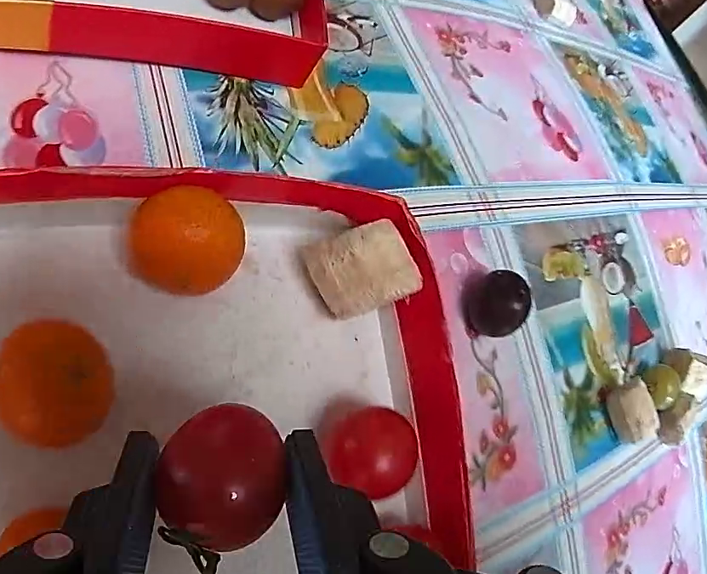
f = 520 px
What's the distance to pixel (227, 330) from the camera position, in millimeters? The depth is 172 millimeters.
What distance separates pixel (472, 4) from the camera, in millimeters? Estimated at 332 millimeters.
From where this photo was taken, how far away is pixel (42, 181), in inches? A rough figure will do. Close to 5 inches.
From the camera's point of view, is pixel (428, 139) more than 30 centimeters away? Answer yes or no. no
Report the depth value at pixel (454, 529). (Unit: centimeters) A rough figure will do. 17 centimeters from the camera.
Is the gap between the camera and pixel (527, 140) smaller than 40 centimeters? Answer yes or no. yes
